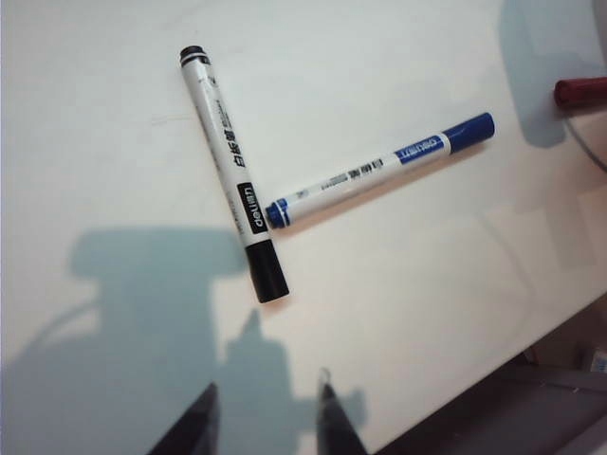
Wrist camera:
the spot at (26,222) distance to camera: 222 mm.
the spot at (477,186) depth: 263 mm.
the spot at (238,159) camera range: 229 mm.
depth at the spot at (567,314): 259 mm.
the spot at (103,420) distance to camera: 213 mm.
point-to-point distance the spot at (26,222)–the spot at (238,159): 113 mm.
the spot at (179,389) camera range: 221 mm.
